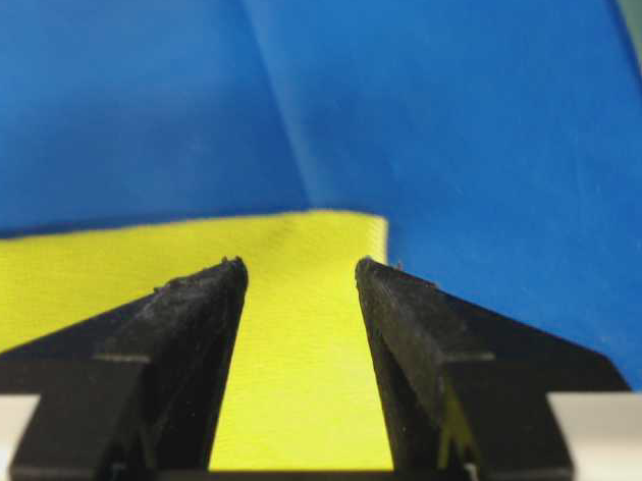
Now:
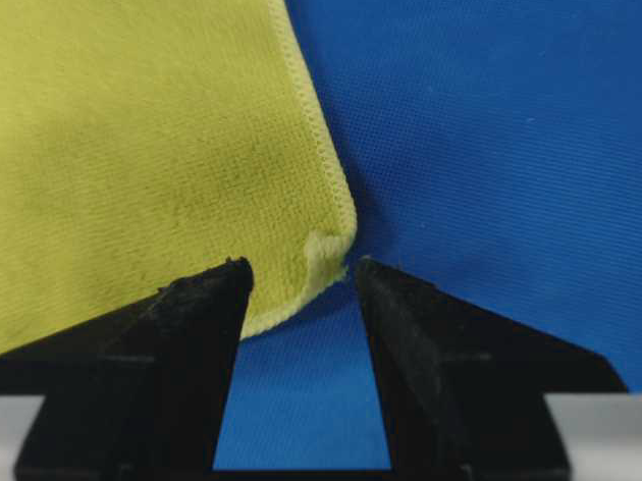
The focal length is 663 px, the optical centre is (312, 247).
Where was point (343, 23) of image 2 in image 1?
hidden
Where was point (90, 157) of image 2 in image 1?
hidden
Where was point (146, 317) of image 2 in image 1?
on the gripper
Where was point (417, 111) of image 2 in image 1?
hidden
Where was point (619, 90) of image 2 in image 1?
hidden
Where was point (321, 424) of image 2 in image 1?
out of view
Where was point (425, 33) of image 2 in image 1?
hidden
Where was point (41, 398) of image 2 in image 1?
on the gripper
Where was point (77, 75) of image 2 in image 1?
hidden
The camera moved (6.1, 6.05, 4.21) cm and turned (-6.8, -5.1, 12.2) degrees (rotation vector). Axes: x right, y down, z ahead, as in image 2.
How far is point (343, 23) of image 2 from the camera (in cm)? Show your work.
In image 1: hidden, so can't triangulate
Depth by eye ≈ 24.5 cm
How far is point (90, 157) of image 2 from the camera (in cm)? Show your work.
In image 1: hidden, so can't triangulate
Depth by eye ≈ 22.3 cm
